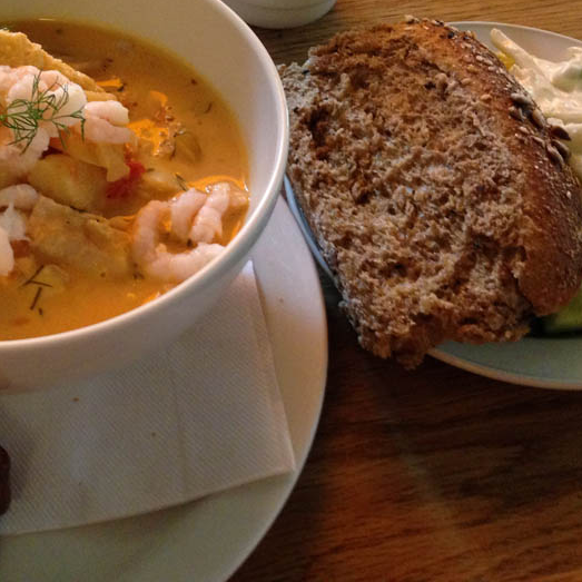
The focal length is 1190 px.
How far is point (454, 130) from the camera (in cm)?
39.9
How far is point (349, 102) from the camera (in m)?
0.43
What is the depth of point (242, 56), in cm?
36.8
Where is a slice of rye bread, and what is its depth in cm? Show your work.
Pixel: (431, 189)
Endpoints: (348, 31), (513, 339)
Span in pixels = sqrt((513 - 348)^2 + (339 - 31)^2) = 349 px
True span ≈ 11.4 cm
Distance from the camera = focal length * true span / span in pixels = 1190 * 11.4 / 349 = 38.9 cm
